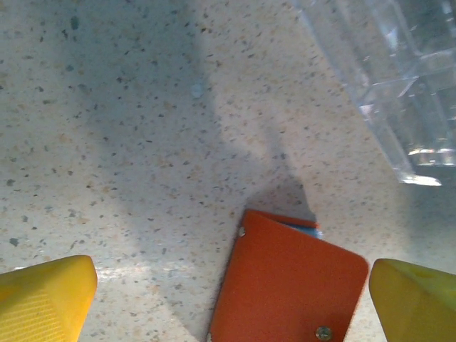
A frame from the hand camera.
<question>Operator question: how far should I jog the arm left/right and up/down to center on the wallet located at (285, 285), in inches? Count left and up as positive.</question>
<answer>-1.2, -2.3</answer>
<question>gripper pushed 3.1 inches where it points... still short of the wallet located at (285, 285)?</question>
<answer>No</answer>
